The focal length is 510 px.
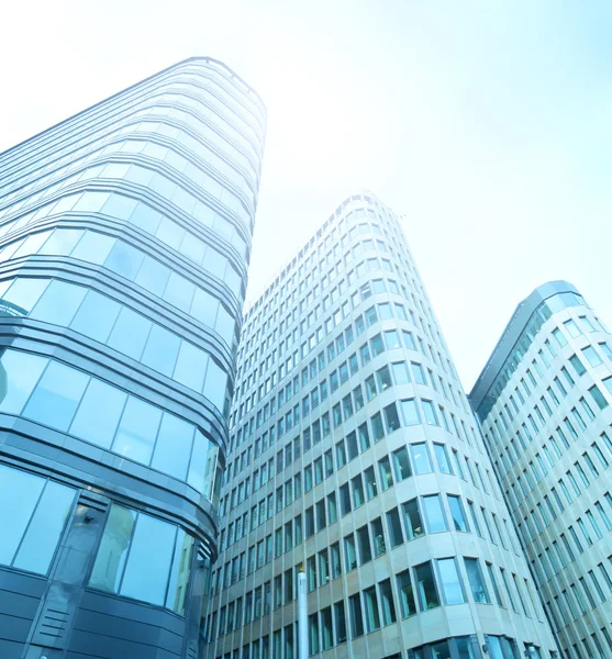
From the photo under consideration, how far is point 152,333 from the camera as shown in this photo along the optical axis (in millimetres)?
24594

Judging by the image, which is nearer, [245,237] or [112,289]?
[112,289]

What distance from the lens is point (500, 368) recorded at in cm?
7175

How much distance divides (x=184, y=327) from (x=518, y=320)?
173 feet

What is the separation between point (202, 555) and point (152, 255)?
15.5 m

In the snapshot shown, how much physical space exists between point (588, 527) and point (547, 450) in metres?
10.3

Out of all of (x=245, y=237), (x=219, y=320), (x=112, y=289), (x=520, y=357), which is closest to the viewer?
(x=112, y=289)

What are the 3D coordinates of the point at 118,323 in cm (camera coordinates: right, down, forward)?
(-867, -28, 2342)

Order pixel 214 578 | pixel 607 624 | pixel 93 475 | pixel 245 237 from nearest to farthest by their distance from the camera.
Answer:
pixel 93 475
pixel 245 237
pixel 607 624
pixel 214 578

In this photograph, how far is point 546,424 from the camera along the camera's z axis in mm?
58438

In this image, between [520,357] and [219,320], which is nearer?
[219,320]

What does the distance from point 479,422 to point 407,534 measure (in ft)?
163

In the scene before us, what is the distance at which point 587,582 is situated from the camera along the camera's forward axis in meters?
47.4

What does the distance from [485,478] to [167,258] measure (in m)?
27.8

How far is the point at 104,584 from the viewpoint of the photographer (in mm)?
16344

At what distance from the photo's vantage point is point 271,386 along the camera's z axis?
198 feet

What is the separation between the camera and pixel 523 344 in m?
65.6

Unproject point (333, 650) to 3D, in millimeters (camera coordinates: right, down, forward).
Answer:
(1771, 20726, 32750)

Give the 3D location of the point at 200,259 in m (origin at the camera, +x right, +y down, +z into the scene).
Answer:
(-6.35, -4.20, 30.58)

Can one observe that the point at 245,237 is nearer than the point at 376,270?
Yes

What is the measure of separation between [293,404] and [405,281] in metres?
17.5

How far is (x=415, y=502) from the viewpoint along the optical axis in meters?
32.3

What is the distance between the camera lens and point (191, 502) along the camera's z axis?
67.5 ft
